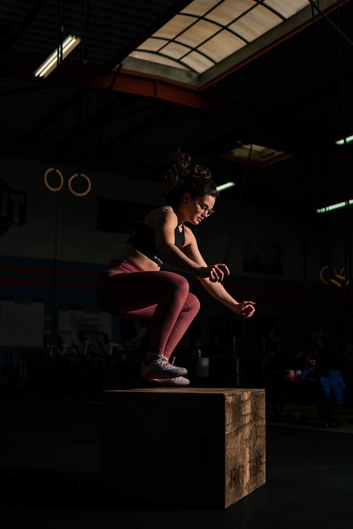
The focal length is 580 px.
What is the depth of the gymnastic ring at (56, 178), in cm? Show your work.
Opposite edges: (53, 167), (53, 192)
Actual size ≈ 30.1 cm
Size in pixels = 192 - 167 = 25 px
Distance = focal length * actual size / size in pixels = 580 * 30.1 / 25 = 698.3 cm
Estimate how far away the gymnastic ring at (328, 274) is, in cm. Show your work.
Opposite edges: (327, 266), (327, 284)
Actual size ≈ 25.2 cm
Size in pixels = 284 - 266 = 18 px
Distance = focal length * actual size / size in pixels = 580 * 25.2 / 18 = 812.0 cm
